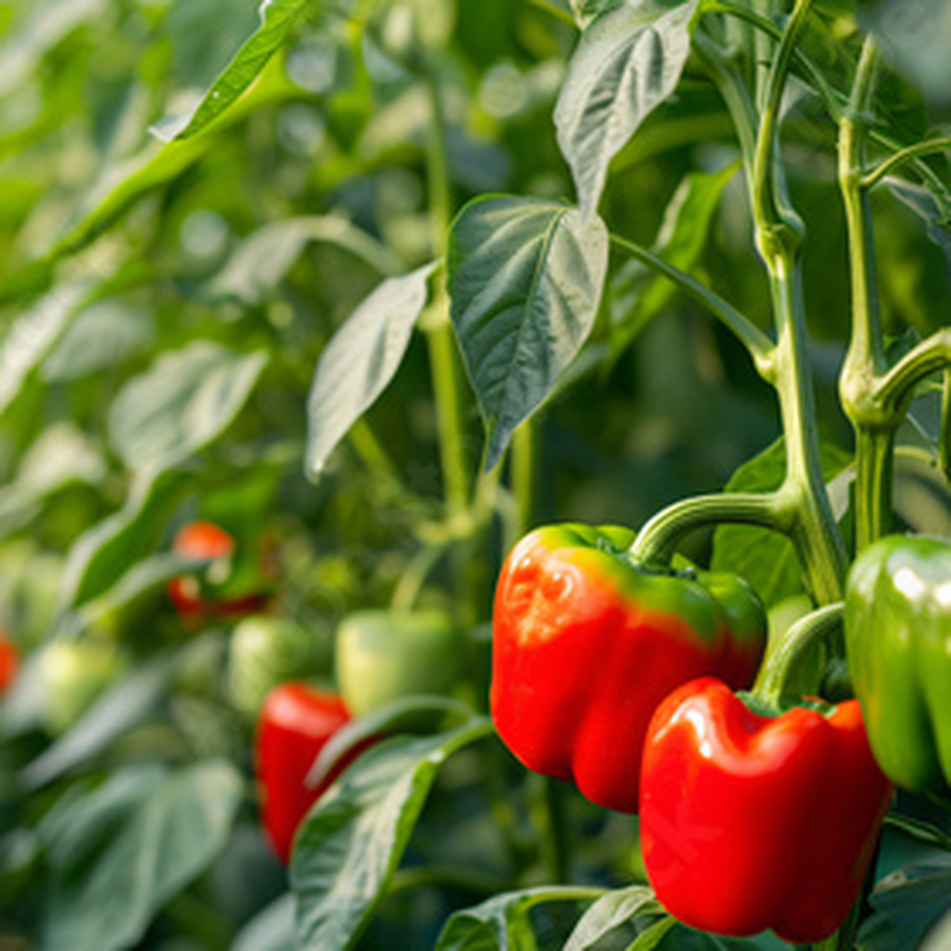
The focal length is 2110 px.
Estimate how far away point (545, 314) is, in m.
0.612
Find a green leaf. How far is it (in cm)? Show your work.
Pixel: (521, 300)
Edge pixels: (494, 467), (534, 198)
Apparent size = sqrt((534 - 494)^2 + (467 - 198)^2) = 272 px
Physical size: about 7.9 cm
Depth = focal length * physical size / apparent size = 2110 * 7.9 / 272 = 61.3 cm
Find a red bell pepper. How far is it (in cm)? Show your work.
Pixel: (606, 650)
Edge pixels: (500, 735), (731, 575)
Apparent size = sqrt((731 - 500)^2 + (735 - 575)^2) = 281 px
Physical size: about 8.0 cm
Depth = focal length * physical size / apparent size = 2110 * 8.0 / 281 = 60.1 cm
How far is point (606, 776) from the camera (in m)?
0.608
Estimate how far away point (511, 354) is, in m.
0.605
